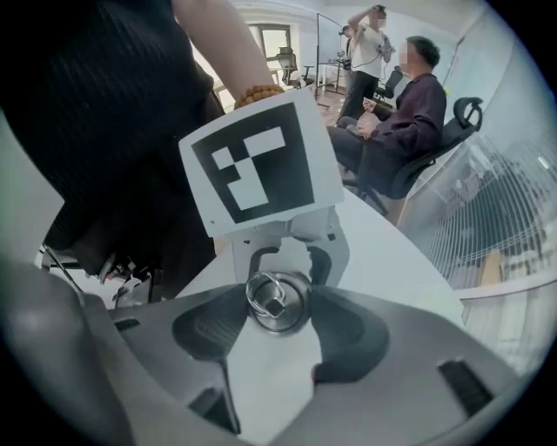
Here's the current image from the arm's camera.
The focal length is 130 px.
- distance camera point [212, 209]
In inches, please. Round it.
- approximately 4 in
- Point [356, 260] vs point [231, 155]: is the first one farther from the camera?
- yes
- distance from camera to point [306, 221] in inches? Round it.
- approximately 4 in
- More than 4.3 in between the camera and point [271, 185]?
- no
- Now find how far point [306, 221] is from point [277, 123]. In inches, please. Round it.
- approximately 3 in
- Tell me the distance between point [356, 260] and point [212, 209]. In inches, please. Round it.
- approximately 10 in
